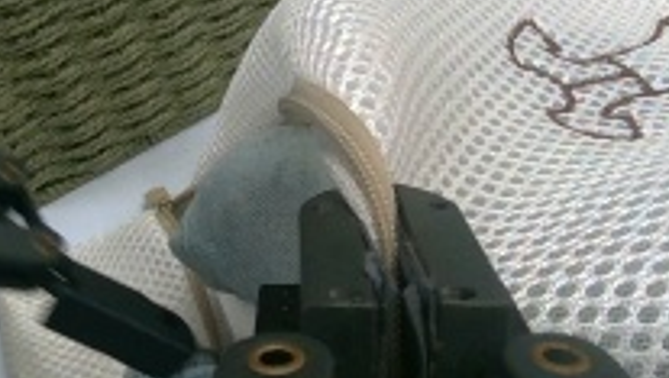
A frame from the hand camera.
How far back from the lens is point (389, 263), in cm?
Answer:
9.2 cm
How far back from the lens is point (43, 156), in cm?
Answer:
29.0 cm
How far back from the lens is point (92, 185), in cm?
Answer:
31.3 cm
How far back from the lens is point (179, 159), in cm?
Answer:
32.0 cm
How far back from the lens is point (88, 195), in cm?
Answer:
30.9 cm
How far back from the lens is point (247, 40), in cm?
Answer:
32.1 cm
